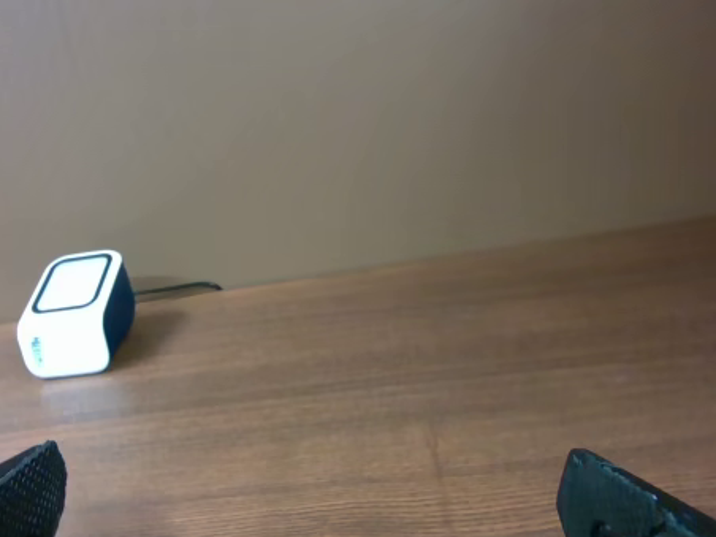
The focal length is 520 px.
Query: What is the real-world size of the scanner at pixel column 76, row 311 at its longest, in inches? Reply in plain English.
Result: The length of the scanner at pixel column 76, row 311 is about 5.7 in.
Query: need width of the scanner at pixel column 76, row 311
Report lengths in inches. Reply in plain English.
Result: The scanner at pixel column 76, row 311 has a width of 4.0 in.
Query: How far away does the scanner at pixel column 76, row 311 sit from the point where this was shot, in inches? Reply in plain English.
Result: Measured from the camera, the scanner at pixel column 76, row 311 is 19.5 in away.
